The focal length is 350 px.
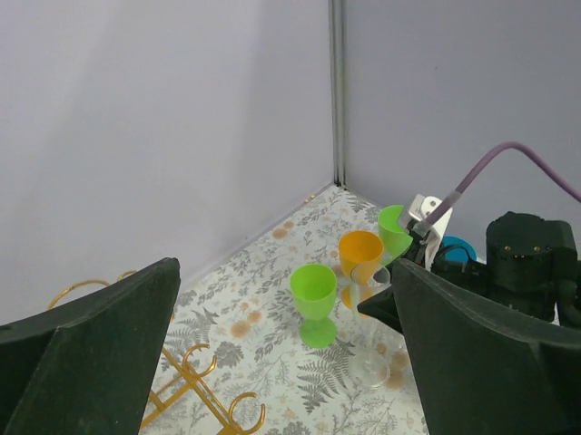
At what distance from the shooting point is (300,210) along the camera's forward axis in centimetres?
101.4

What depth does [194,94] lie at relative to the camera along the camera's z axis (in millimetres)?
664

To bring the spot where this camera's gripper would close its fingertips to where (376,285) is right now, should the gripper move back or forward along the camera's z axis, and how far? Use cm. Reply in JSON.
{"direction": "forward", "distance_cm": 37.0}

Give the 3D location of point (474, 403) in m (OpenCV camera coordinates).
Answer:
(0.044, 0.044, 0.085)

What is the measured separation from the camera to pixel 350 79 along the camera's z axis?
2.917 ft

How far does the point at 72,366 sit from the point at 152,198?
2.171 ft

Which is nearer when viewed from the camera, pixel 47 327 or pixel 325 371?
pixel 47 327

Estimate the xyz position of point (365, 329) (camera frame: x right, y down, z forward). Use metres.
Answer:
(0.134, 0.199, 0.653)

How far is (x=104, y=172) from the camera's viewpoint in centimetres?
60.8

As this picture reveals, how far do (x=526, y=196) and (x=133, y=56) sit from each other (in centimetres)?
78.4

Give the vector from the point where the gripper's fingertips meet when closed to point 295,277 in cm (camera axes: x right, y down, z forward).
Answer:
(0.8, 8.2, 49.1)

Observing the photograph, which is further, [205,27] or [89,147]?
[205,27]

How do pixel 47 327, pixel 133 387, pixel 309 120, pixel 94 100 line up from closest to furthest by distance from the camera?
pixel 47 327, pixel 133 387, pixel 94 100, pixel 309 120

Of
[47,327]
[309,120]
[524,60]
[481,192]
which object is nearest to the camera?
[47,327]

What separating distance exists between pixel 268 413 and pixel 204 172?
19.22 inches

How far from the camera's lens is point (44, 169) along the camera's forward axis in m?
0.541

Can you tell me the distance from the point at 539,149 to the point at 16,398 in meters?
0.806

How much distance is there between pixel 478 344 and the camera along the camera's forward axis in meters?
0.083

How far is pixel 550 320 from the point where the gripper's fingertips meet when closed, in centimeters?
33.9

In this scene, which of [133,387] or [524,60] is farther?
[524,60]

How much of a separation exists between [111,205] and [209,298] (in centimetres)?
30.6

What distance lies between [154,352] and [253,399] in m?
0.587

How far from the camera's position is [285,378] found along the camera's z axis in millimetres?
663

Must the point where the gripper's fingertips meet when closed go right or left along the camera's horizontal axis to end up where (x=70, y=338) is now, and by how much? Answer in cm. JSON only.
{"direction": "left", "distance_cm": 4.5}

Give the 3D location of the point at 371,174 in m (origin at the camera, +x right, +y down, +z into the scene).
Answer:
(0.226, -0.137, 1.016)

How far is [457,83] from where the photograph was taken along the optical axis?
2.317 ft

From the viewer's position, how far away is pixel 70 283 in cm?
65.1
